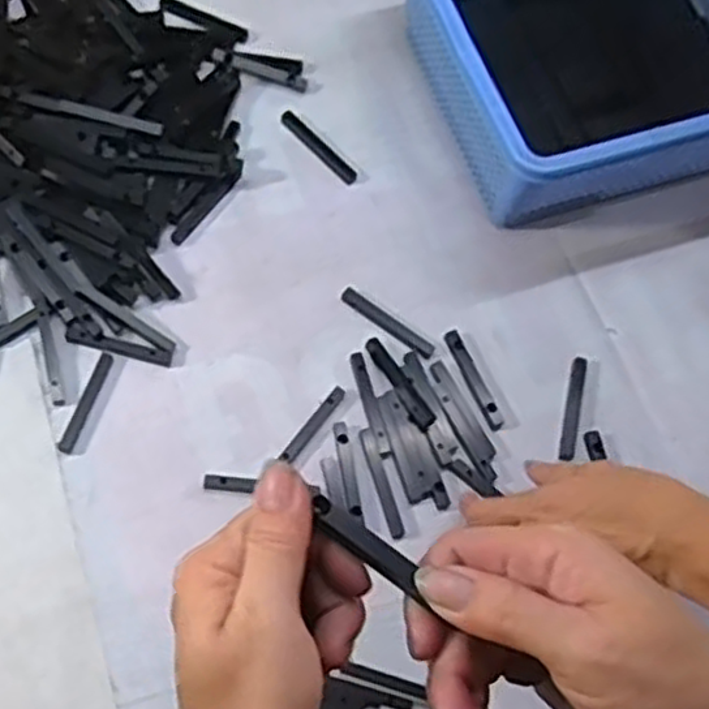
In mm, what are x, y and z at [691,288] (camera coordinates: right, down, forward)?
(241, -40, 681)

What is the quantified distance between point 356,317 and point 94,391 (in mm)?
192

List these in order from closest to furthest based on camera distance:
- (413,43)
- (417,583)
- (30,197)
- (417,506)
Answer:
(417,583)
(417,506)
(30,197)
(413,43)

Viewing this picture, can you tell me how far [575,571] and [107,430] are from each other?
0.37 metres

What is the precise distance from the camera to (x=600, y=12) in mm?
781

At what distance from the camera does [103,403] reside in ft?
1.85

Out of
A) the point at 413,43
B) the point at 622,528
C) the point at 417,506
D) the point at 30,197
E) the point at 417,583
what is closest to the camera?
the point at 417,583

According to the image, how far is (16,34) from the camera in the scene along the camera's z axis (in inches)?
26.84

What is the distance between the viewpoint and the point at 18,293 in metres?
0.59

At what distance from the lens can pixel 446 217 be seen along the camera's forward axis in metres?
0.68

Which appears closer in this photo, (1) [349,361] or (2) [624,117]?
(1) [349,361]

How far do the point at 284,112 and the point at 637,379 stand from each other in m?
0.33

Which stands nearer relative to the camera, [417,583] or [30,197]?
[417,583]

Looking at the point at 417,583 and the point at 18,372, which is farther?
the point at 18,372

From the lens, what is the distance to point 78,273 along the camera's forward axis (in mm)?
588

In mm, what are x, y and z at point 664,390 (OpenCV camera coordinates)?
(214, 31, 639)

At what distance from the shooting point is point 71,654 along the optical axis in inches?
19.07

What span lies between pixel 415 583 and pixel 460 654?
1.13 inches

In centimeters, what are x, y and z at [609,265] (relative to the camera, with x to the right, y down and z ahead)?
(18.1, -5.8, 67.6)

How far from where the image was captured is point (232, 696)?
0.25 meters

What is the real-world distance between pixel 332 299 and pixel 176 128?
174mm

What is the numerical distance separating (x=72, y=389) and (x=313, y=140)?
27.2 cm

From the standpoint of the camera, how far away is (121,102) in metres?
0.66
